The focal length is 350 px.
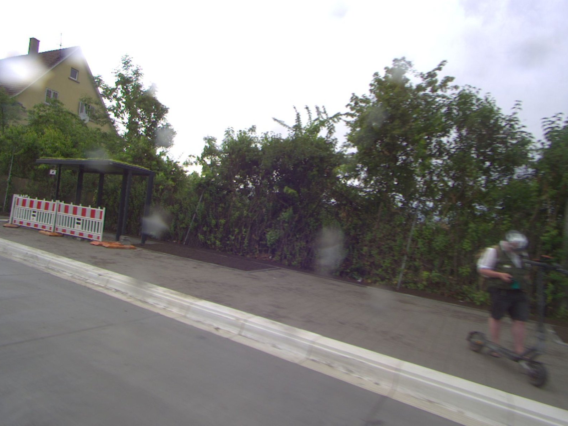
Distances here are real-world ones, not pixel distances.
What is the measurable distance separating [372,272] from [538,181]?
13.9 feet

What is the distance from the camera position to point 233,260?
33.3 feet

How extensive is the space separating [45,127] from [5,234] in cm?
1102

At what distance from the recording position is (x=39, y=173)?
15.8 metres

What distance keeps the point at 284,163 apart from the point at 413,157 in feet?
13.3

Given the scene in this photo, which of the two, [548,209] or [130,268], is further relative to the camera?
[548,209]

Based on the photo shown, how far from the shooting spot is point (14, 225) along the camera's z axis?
456 inches

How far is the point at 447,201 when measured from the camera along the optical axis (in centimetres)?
946

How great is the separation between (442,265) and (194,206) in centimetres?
870

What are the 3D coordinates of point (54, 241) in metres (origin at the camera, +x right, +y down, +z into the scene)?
(-6.59, 0.80, 9.69)

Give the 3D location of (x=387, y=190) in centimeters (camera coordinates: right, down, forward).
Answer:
(288, -61, 998)

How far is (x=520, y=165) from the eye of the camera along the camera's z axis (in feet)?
28.7

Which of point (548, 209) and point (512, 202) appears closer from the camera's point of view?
point (548, 209)

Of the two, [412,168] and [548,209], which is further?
[412,168]

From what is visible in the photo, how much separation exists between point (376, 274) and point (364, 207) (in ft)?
8.19

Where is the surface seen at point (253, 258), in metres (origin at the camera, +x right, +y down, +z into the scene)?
(-0.99, 1.40, 11.15)

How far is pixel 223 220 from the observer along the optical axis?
12482 mm

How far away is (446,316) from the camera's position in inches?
265

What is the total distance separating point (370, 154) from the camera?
10303mm

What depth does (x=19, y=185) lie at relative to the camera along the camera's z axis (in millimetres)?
15811

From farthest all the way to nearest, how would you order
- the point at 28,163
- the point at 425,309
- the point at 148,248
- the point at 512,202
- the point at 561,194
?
the point at 28,163
the point at 148,248
the point at 512,202
the point at 561,194
the point at 425,309

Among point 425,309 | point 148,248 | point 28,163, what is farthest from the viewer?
point 28,163

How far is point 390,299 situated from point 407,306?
62 cm
